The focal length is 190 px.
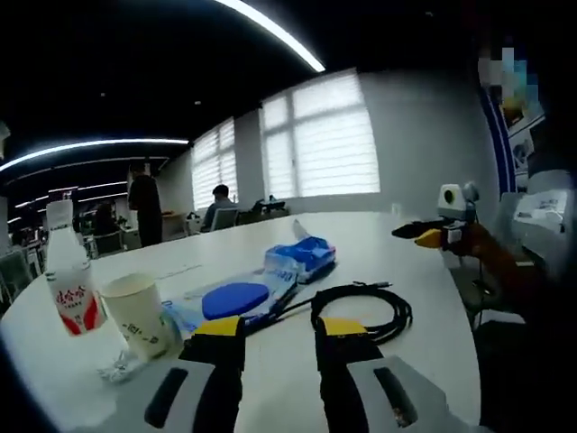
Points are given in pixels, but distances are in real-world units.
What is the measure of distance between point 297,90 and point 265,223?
2587 millimetres

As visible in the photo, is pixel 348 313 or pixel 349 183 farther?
pixel 349 183

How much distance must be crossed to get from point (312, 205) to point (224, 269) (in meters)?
2.385

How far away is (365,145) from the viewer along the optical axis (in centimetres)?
212.8

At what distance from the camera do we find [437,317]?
0.161 m

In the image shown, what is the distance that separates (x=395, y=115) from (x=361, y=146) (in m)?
0.657

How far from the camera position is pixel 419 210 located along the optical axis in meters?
1.821

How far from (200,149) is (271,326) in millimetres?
5074

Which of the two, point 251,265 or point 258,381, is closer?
point 258,381

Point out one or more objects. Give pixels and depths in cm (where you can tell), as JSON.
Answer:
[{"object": "crumpled clear wrapper", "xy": [113, 365]}, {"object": "blue disc", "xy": [234, 299], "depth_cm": 25.3}, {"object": "white table", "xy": [279, 383], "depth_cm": 12.6}, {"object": "red label", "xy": [68, 289]}, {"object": "blue packet", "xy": [302, 255], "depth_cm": 35.4}, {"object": "coiled black cable", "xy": [361, 307]}]

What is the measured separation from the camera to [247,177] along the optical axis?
3.398 meters

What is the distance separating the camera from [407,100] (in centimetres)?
159.5

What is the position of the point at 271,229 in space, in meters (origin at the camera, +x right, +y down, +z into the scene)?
(-0.071, 0.004, 1.001)

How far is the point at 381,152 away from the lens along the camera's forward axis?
199.2cm

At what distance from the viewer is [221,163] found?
150.35 inches

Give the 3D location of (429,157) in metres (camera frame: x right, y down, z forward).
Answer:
(1.666, -0.824, 1.622)

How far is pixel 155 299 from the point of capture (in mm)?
155
